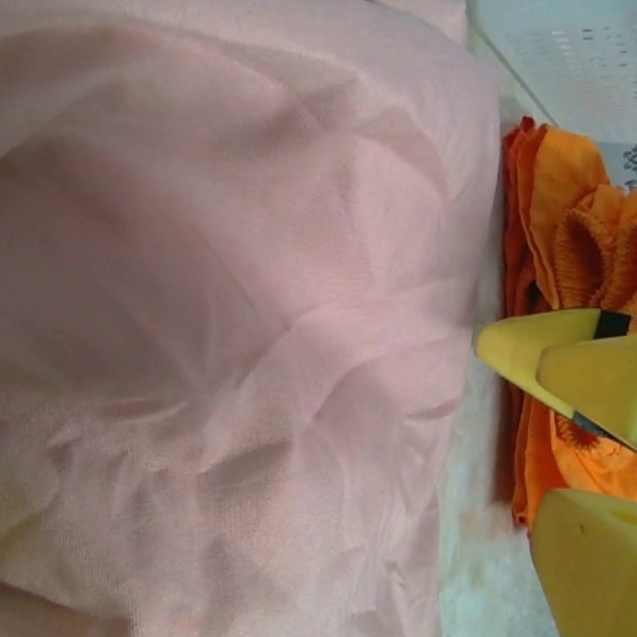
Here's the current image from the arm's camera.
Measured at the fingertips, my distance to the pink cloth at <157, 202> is 6.1 cm.
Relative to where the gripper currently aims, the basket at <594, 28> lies 19.5 cm right and 7.3 cm up.
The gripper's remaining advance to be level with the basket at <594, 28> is 28.8 cm.
